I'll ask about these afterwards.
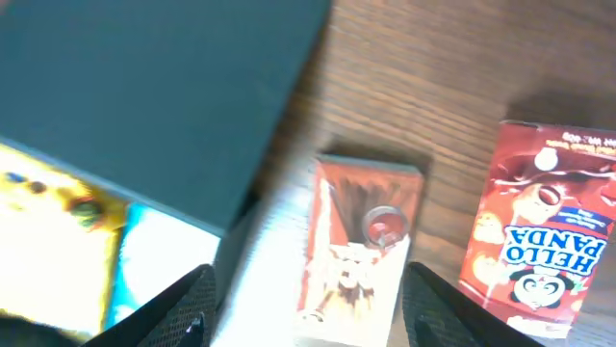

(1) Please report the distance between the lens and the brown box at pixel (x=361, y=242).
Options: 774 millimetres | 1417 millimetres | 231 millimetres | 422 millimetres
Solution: 231 millimetres
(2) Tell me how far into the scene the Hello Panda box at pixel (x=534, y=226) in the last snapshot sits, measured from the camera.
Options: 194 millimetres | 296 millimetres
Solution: 194 millimetres
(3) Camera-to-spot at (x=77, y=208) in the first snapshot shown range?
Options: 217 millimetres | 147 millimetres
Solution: 217 millimetres
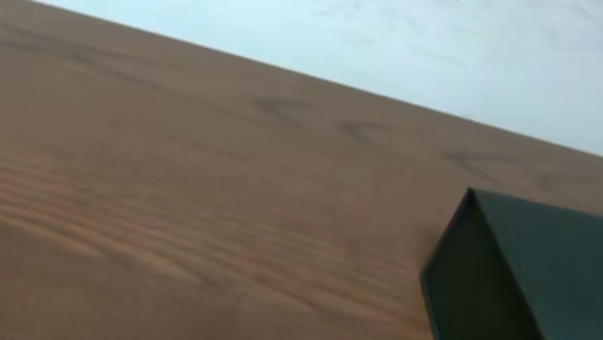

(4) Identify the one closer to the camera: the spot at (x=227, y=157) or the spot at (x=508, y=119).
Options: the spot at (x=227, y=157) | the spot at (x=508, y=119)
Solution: the spot at (x=227, y=157)
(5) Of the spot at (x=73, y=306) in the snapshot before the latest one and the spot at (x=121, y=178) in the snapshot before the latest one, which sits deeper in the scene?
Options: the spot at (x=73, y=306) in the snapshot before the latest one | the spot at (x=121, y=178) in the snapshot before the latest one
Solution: the spot at (x=73, y=306) in the snapshot before the latest one
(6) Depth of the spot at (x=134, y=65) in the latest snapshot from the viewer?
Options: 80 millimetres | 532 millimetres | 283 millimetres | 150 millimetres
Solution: 532 millimetres
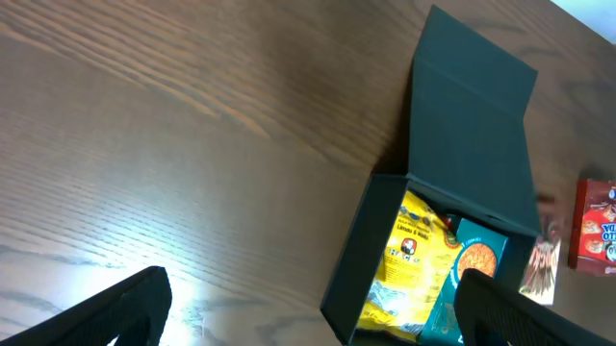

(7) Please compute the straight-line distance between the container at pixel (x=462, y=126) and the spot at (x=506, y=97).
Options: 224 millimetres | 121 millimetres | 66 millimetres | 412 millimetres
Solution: 121 millimetres
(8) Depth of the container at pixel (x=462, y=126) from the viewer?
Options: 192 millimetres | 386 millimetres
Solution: 386 millimetres
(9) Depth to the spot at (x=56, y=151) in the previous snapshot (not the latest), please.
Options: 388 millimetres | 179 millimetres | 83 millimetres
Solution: 388 millimetres
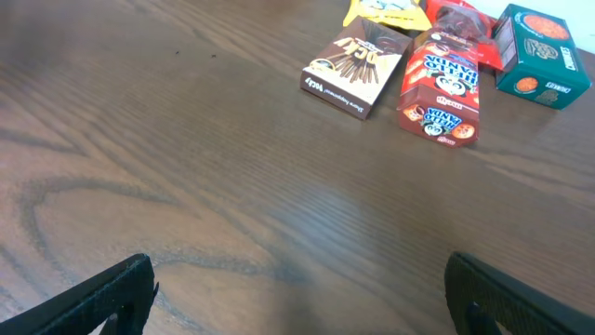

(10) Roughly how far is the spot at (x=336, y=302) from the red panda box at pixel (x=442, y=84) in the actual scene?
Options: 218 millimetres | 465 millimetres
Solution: 218 millimetres
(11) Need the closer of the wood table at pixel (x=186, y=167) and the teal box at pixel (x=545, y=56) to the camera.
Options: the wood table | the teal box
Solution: the wood table
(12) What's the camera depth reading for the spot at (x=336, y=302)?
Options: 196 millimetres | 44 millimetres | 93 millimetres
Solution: 196 millimetres
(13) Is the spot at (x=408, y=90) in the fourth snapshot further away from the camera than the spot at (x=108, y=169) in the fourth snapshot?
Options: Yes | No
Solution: Yes
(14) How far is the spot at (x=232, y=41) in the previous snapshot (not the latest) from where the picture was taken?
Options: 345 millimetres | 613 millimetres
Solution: 345 millimetres
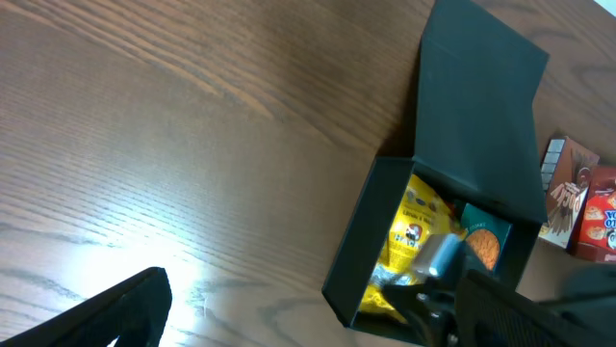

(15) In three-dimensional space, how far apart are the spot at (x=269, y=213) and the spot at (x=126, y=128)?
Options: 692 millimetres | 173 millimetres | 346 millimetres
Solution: 173 millimetres
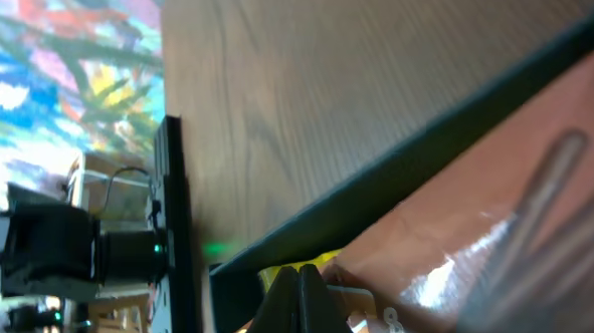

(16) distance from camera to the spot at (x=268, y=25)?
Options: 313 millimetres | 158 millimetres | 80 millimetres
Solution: 313 millimetres
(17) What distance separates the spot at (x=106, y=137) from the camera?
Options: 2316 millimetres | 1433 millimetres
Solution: 1433 millimetres
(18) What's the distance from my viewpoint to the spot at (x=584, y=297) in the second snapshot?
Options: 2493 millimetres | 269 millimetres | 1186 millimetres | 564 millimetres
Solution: 269 millimetres
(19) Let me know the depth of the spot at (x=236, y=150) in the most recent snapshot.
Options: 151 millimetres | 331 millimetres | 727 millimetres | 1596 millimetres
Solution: 331 millimetres
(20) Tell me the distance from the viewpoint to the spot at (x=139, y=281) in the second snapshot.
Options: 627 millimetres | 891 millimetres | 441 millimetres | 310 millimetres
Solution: 310 millimetres
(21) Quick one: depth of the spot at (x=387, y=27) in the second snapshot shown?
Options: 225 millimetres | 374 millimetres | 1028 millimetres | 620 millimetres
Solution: 620 millimetres
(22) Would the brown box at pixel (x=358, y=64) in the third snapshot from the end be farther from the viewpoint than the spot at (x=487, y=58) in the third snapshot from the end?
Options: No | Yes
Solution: No
